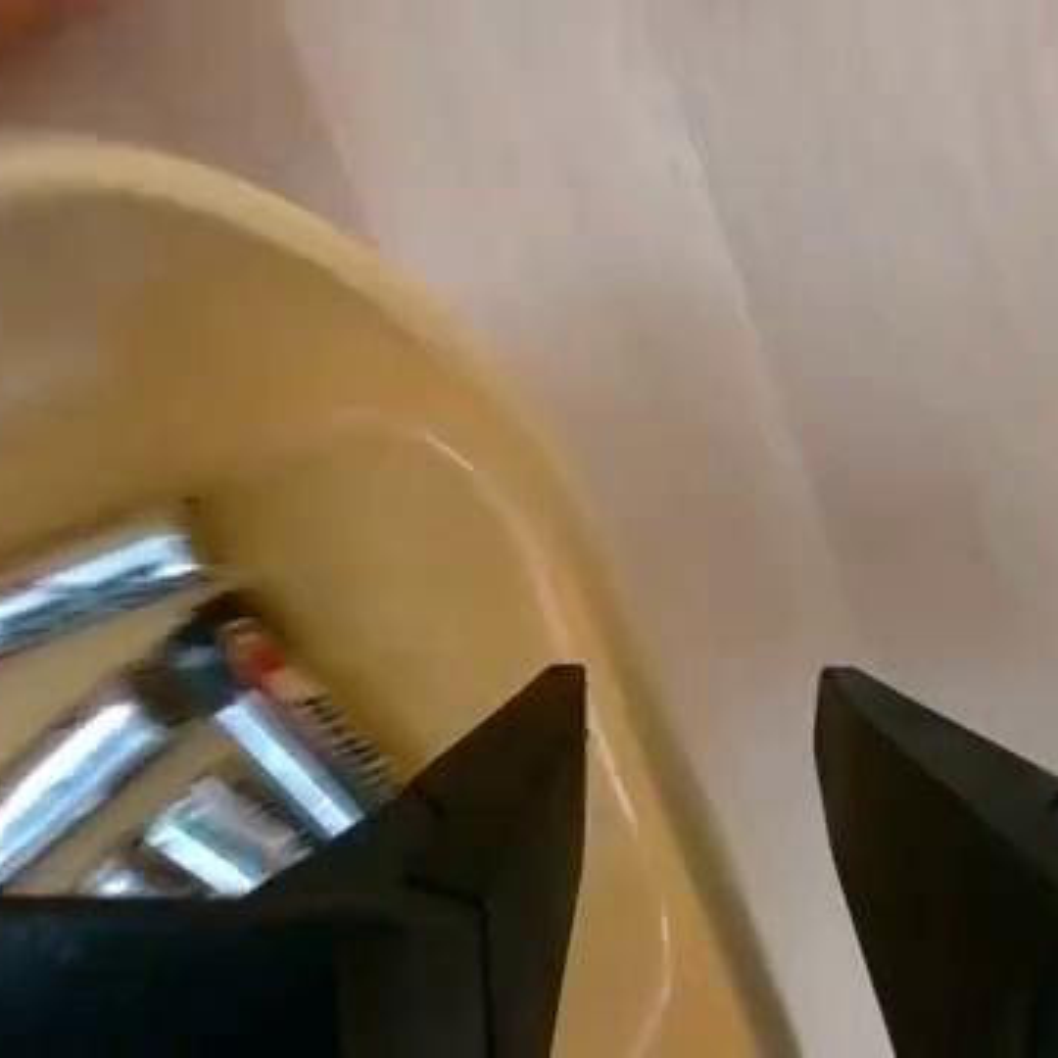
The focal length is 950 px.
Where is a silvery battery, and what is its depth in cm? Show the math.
Location: (218, 836)
Edge pixels: (195, 876), (258, 803)
Size in pixels = √((258 − 195)² + (876 − 803)²) = 96 px
True size ≈ 1.3 cm
Depth = focal length × true size ÷ size in pixels = 950 × 1.3 ÷ 96 = 12.9 cm
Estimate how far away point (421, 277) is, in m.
0.132
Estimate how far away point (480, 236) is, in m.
0.131
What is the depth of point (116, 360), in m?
0.133
